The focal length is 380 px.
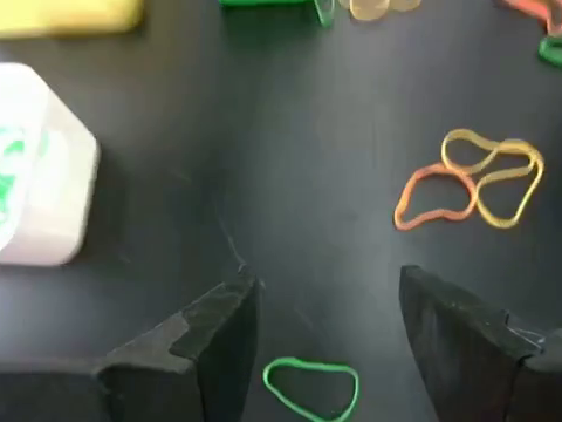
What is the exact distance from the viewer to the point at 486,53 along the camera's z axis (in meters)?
0.328

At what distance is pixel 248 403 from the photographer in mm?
275

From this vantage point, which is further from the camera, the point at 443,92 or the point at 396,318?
the point at 443,92

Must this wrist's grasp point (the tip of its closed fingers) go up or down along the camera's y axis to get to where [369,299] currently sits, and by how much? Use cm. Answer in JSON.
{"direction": "down", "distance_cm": 4.7}

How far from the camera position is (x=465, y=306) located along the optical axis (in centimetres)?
7.7

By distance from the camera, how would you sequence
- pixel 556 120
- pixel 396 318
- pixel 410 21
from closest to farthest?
pixel 396 318 → pixel 556 120 → pixel 410 21

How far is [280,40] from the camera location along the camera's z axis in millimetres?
355

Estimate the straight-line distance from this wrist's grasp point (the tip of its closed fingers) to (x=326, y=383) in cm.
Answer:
19.6

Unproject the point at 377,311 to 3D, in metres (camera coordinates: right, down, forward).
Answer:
(0.073, 0.075, 0.282)

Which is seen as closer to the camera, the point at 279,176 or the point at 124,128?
the point at 279,176

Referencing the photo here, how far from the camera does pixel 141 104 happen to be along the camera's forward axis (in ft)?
1.160

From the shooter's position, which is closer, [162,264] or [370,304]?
[370,304]

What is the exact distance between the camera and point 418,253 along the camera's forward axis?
11.41 inches

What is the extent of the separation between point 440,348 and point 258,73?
0.315m

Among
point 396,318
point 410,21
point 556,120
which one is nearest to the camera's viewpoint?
point 396,318

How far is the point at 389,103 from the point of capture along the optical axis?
326 millimetres

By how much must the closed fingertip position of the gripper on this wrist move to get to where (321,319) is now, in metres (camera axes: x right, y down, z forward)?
(0.016, 0.062, 0.176)

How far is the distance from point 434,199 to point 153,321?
0.242 meters

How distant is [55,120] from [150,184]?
8.4 centimetres

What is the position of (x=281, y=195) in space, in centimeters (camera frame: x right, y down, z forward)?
(0.1, -1.3, 31.5)

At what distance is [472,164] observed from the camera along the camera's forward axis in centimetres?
30.3

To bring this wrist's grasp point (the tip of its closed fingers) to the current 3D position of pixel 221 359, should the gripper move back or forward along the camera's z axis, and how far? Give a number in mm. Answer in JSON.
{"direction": "back", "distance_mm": 40}

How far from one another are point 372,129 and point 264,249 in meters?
0.137

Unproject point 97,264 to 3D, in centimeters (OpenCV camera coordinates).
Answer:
(-15.1, 4.4, 31.7)

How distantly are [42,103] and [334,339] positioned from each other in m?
0.267

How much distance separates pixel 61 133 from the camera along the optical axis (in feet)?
0.955

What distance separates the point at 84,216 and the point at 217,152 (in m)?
0.123
